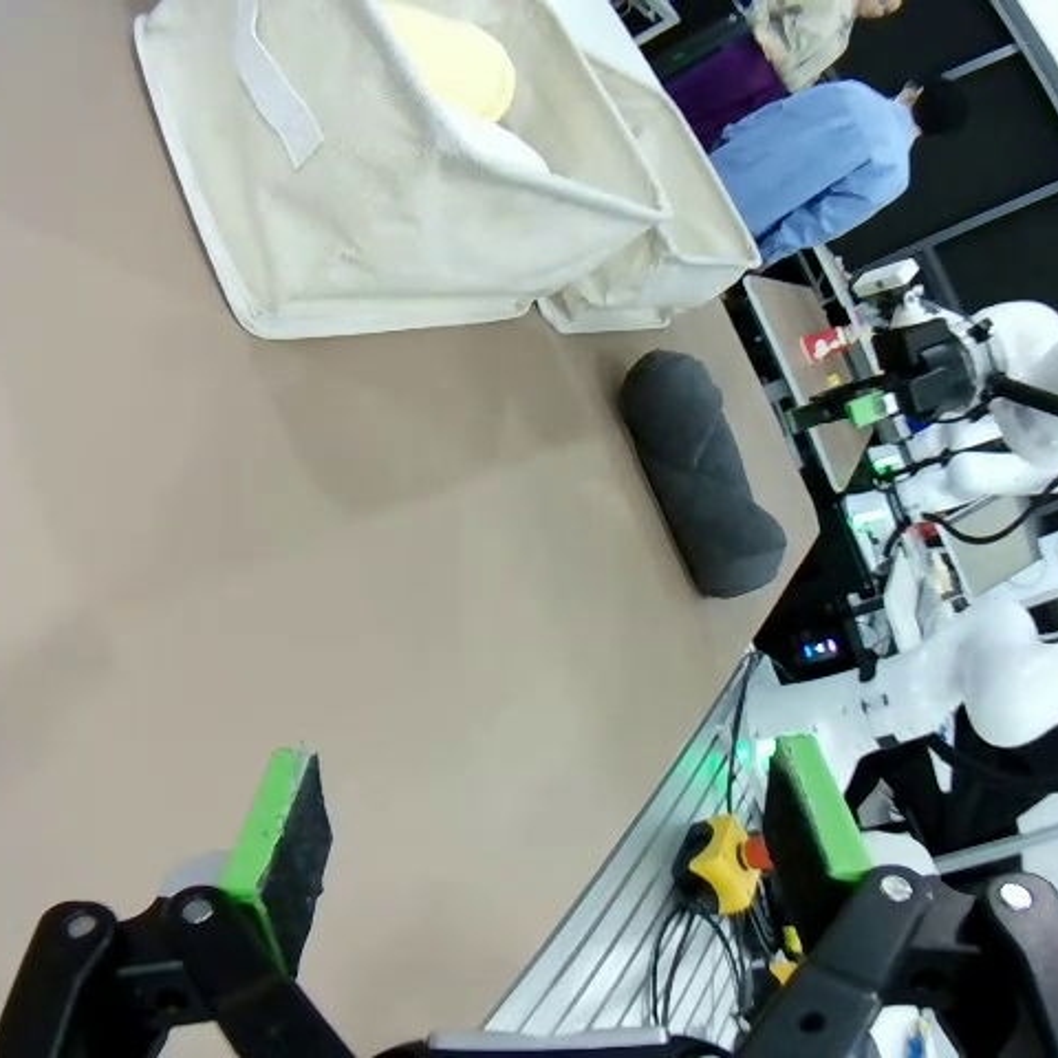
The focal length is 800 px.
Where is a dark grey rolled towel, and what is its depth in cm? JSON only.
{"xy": [706, 472], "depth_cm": 62.3}
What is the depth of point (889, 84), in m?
3.643
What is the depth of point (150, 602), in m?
0.265
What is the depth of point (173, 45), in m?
0.325
